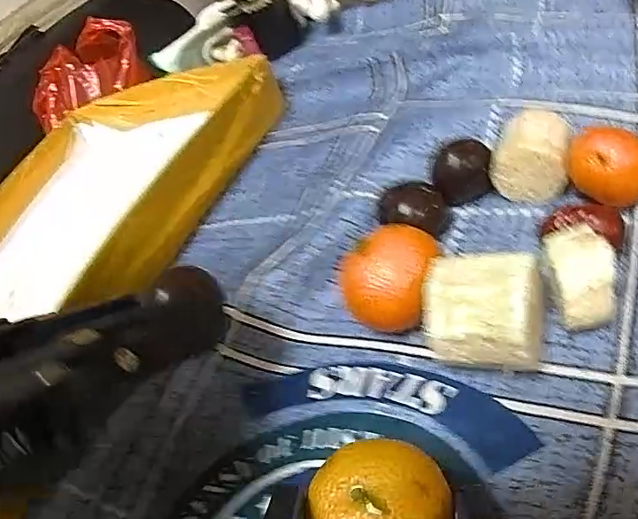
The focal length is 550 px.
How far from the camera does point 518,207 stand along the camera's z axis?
0.20 metres

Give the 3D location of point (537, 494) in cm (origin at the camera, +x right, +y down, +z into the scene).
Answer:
(5.7, 6.0, 12.4)

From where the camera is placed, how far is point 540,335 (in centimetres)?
14.4

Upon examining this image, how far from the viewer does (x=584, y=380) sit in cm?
14.2

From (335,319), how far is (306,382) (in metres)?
0.03

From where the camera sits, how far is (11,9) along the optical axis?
127.2 cm

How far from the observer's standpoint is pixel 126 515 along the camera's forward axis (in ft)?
0.56

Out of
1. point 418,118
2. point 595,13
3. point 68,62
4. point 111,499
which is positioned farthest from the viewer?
point 68,62

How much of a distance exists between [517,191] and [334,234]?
7.7 centimetres

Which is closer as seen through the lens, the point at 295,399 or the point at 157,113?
the point at 295,399

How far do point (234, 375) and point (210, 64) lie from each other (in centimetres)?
39.0

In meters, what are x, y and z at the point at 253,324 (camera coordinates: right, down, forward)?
(-0.025, 0.025, 0.207)

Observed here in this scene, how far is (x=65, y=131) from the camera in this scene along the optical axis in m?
0.45

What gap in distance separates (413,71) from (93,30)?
29.94 inches

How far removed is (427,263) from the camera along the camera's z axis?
0.17m

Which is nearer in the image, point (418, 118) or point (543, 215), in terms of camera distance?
point (543, 215)

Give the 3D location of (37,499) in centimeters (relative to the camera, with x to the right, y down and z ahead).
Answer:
(-12.4, 9.5, 19.4)

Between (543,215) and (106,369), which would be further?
(543,215)

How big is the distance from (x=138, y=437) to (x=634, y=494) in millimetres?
174

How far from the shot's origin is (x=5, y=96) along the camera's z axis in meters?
1.17

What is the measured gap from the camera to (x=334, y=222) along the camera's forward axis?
0.768ft

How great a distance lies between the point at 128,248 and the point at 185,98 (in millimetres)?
189

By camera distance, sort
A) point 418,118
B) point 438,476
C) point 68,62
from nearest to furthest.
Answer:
point 438,476, point 418,118, point 68,62
